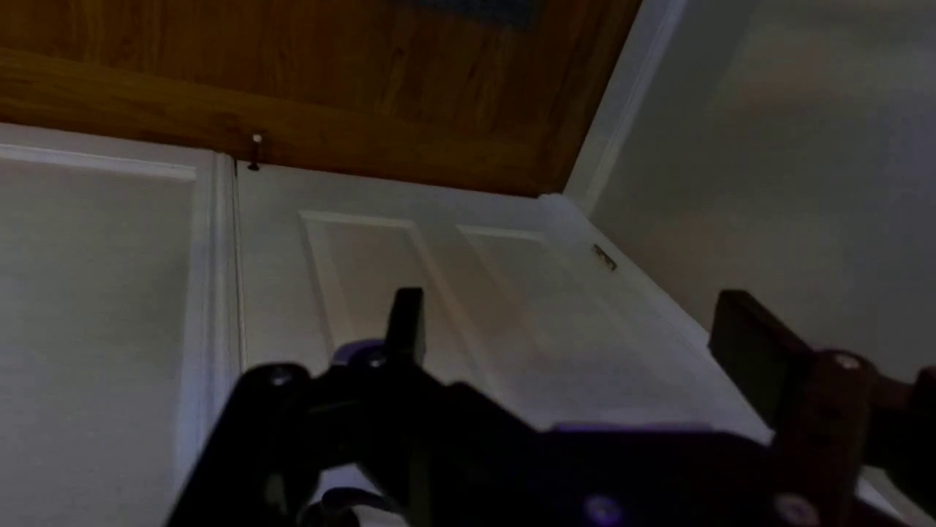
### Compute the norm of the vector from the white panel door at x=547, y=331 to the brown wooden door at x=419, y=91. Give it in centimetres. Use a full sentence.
Between the white panel door at x=547, y=331 and the brown wooden door at x=419, y=91, the distance is 67.7 cm.

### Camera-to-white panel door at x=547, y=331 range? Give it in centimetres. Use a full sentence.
The depth at the white panel door at x=547, y=331 is 98.9 cm.

